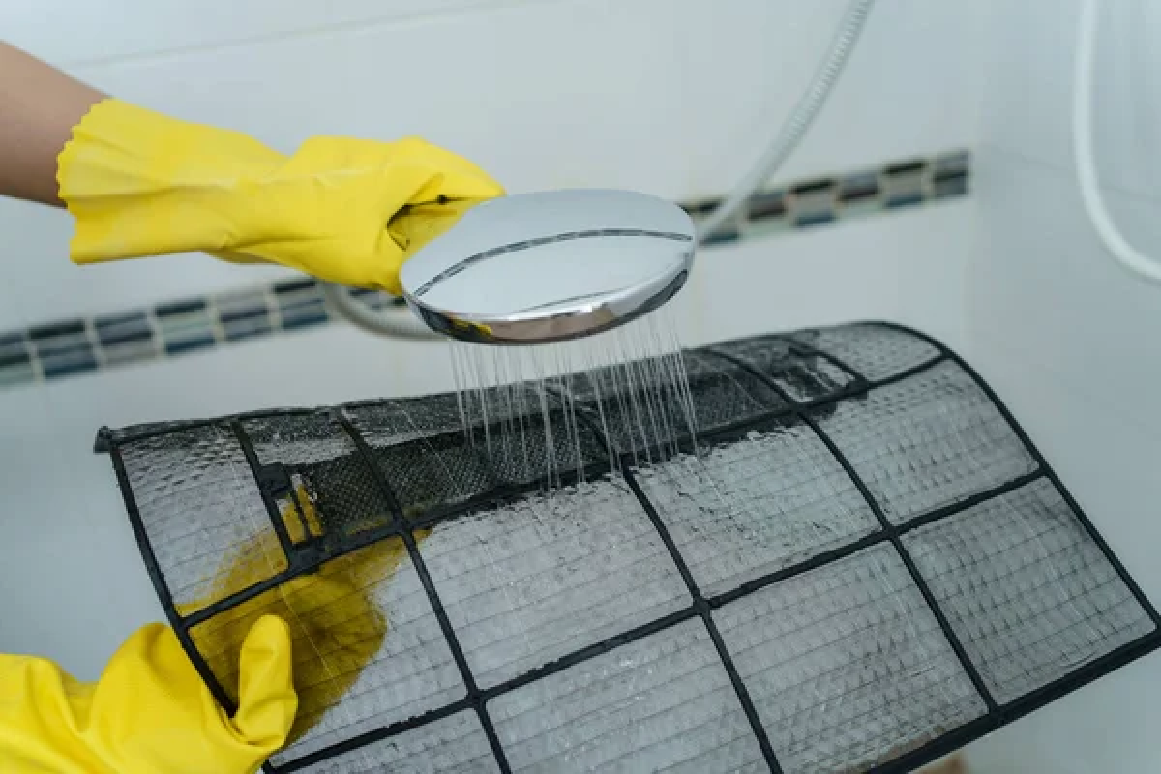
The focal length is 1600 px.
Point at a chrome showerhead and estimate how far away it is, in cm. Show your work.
Position in the image: (552, 267)
Edge pixels: (405, 291), (695, 240)
Size in the image = √((695 − 405)² + (291 − 240)²) = 294 px
Physical size ≈ 14.1 cm
Depth = focal length × physical size ÷ size in the image = 1600 × 14.1 ÷ 294 = 76.7 cm
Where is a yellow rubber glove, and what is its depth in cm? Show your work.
Position in the image: (254, 196)
Edge pixels: (57, 177), (498, 196)
Size in the image = √((498 − 57)² + (196 − 177)²) = 441 px
Physical size ≈ 23.6 cm
Depth = focal length × physical size ÷ size in the image = 1600 × 23.6 ÷ 441 = 85.6 cm
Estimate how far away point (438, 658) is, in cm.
83.2
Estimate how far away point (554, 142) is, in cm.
110.6
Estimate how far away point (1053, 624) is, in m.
0.923
